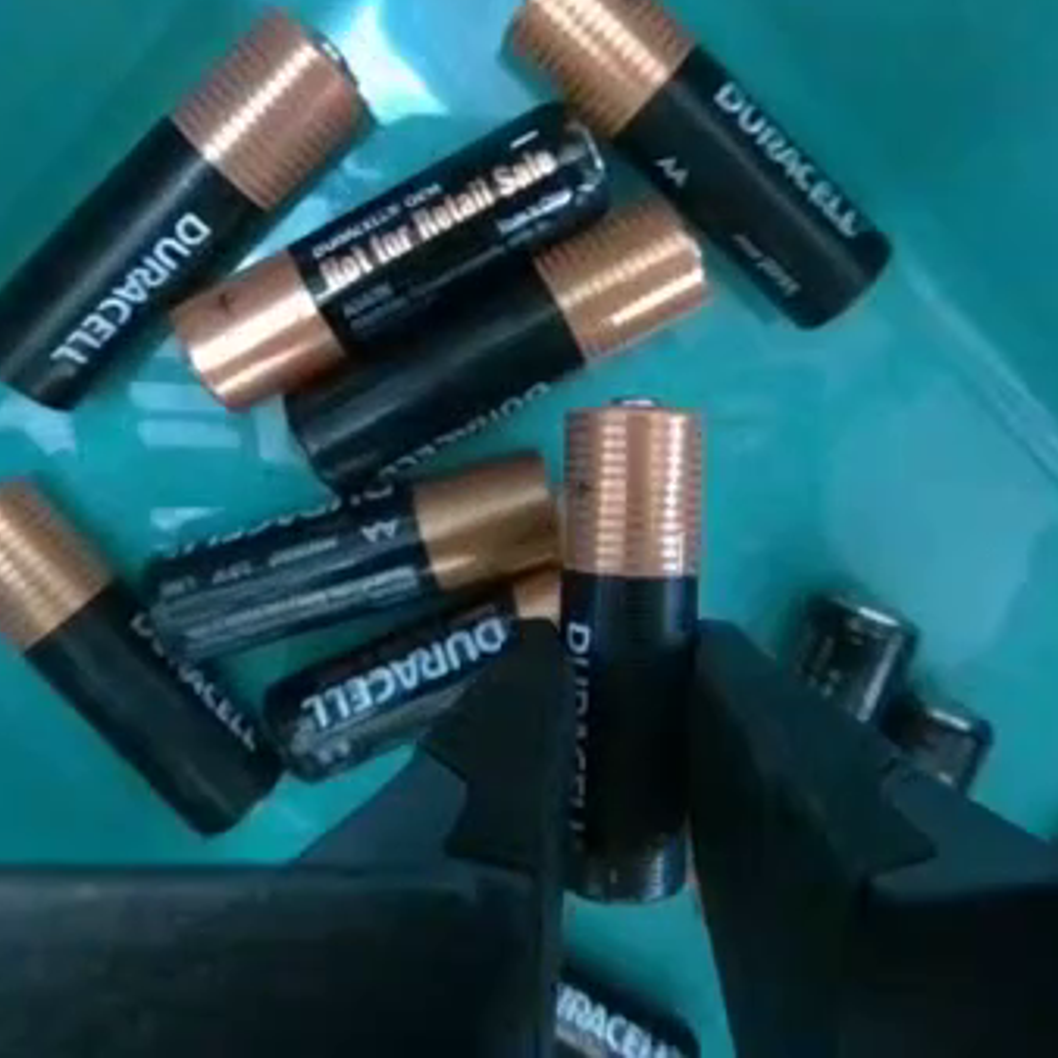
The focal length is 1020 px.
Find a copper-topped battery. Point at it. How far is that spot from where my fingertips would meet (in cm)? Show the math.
Where the fingertips would meet: at (628, 684), depth ≈ 11.0 cm
Copper-topped battery: at (633, 442), depth ≈ 9.6 cm
Ahead = object depth - fingertip depth = 9.6 - 11.0 = -1.4 cm
Right of the fingertips ≈ -0.1 cm
Down from the fingertips ≈ -2.5 cm
Straight-line distance = sqrt(ahead^2 + right^2 + down^2) = sqrt((-1.4)^2 + (-0.1)^2 + (-2.5)^2) = 2.9 cm
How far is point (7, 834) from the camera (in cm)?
11.1
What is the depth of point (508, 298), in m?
0.110
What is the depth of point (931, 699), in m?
0.135
